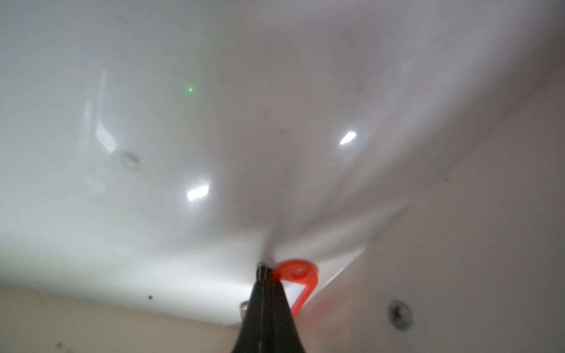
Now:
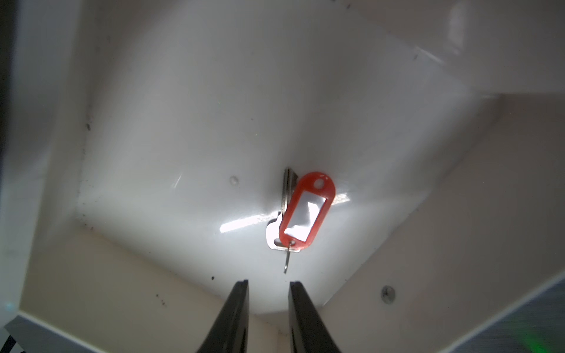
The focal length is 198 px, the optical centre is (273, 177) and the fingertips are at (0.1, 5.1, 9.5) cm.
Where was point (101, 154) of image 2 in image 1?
out of view
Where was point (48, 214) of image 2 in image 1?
out of view
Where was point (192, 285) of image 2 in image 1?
[123, 309]
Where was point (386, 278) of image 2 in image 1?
[394, 287]
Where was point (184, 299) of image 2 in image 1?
[110, 333]
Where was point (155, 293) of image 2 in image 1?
[55, 341]
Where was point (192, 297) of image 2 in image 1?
[124, 326]
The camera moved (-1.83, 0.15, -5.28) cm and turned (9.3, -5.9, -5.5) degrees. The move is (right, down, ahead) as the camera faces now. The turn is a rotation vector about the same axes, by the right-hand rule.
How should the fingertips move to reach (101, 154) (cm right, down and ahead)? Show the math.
In image 1: out of view, so can't triangulate
Depth ~ 12.4 cm
Right of the camera = (x - centre x) * depth / focal length = (101 - 273) * 12.4 / 198 = -10.8 cm
Down from the camera = (y - centre y) * depth / focal length = (154 - 177) * 12.4 / 198 = -1.4 cm
Offset = (right, down, depth) - fingertips = (-10.8, -1.4, 12.4) - (0.1, 5.1, 9.5) = (-10.9, -6.5, 2.9) cm
Between the fingers? no
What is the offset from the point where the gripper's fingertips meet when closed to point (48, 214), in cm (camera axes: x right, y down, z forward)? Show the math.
In image 1: out of view, so can't triangulate
Depth ~ 13.1 cm
Right of the camera = (x - centre x) * depth / focal length = (48 - 273) * 13.1 / 198 = -14.9 cm
Down from the camera = (y - centre y) * depth / focal length = (214 - 177) * 13.1 / 198 = 2.4 cm
Offset = (right, down, depth) - fingertips = (-14.9, 2.4, 13.1) - (0.1, 5.1, 9.5) = (-15.0, -2.7, 3.6) cm
Between the fingers? no
